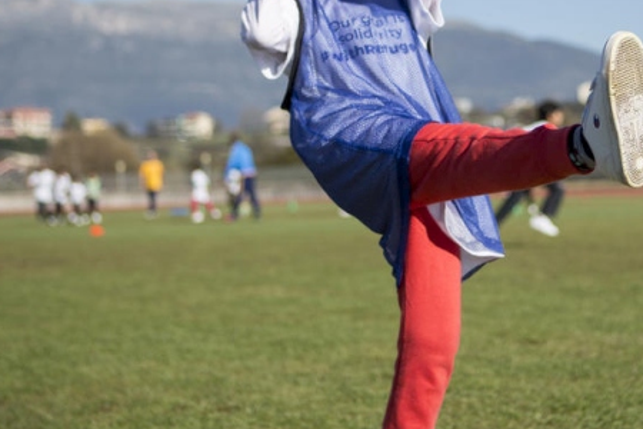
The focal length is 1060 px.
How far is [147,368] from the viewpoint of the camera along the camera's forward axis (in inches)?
276

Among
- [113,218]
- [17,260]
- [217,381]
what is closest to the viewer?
[217,381]

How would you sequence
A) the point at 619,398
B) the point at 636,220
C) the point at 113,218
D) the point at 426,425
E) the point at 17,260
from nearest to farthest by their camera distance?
1. the point at 426,425
2. the point at 619,398
3. the point at 17,260
4. the point at 636,220
5. the point at 113,218

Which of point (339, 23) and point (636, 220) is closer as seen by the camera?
point (339, 23)

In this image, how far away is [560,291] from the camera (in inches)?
392

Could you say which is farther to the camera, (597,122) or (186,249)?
(186,249)

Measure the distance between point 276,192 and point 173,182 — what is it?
5814mm

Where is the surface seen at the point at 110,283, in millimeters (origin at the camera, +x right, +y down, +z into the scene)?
(-2397, 779, 12774)

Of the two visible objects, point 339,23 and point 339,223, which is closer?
point 339,23

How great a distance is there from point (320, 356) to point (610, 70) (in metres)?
4.57

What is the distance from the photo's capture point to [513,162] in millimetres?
2878

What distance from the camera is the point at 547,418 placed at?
4.97 m

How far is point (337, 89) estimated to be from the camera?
3426mm

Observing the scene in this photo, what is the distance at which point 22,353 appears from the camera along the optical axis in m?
7.90

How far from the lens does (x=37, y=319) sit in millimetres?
9743

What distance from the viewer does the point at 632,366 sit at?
6.04 meters

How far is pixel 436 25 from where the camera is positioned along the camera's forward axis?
3.56 m

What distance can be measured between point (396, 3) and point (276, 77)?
49 centimetres

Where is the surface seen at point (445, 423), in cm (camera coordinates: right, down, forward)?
(58, 97, 499)

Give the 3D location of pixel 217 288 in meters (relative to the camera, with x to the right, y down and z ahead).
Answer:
(-1.08, 0.77, 11.65)

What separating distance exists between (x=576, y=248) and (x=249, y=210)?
23.8 metres

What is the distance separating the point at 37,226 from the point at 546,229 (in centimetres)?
1842

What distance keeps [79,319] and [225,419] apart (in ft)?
14.7
